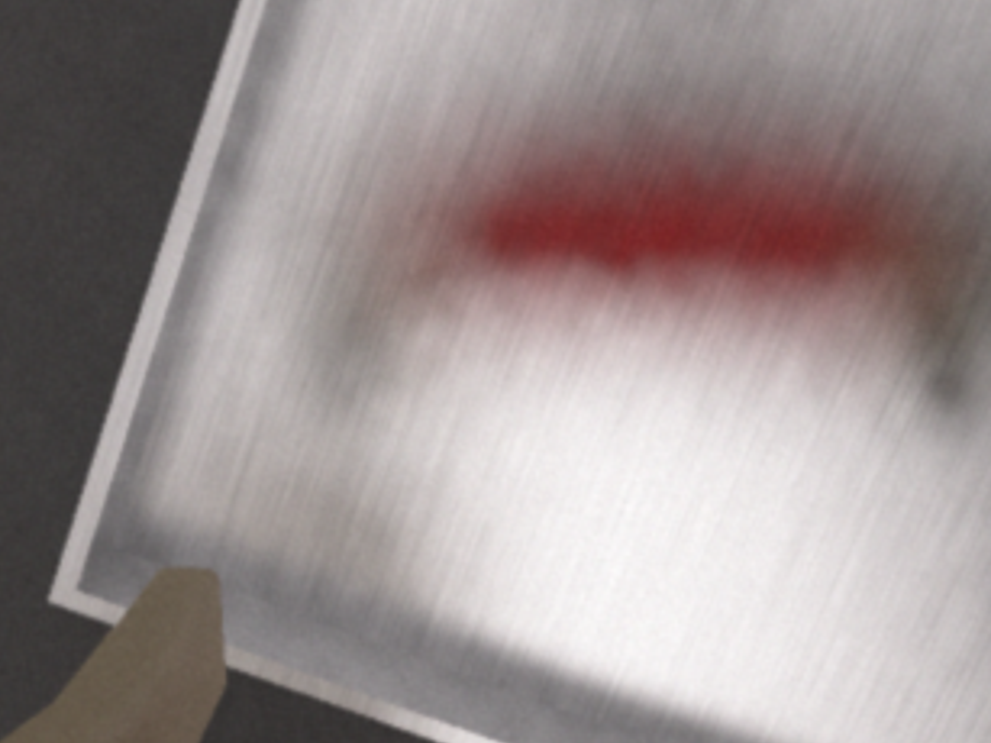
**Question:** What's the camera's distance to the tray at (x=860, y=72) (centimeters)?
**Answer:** approx. 14.3 cm

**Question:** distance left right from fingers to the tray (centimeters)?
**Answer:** right: 2.3 cm

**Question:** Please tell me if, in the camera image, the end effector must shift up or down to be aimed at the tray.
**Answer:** up

